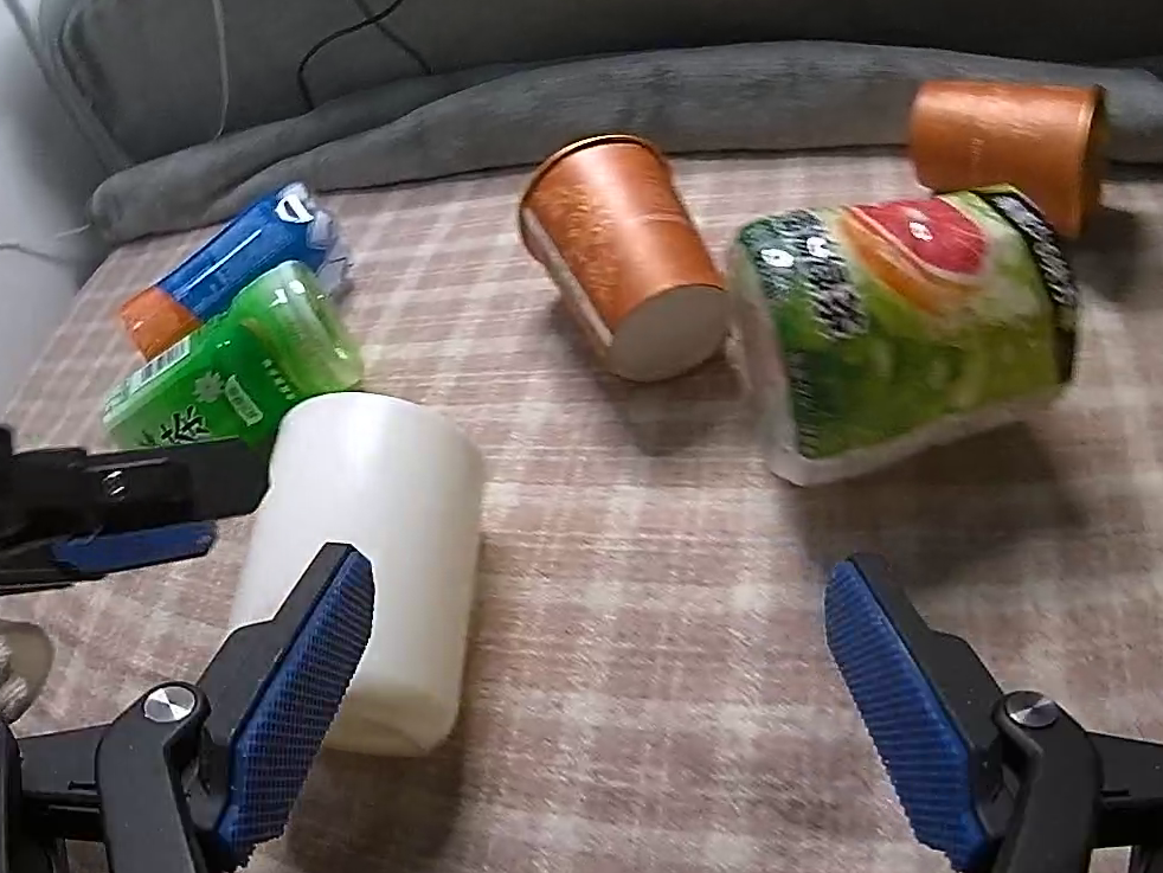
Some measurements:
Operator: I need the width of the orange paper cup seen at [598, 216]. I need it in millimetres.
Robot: 54
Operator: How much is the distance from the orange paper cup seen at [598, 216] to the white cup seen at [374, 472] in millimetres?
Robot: 123
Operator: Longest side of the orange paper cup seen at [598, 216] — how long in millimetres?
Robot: 98
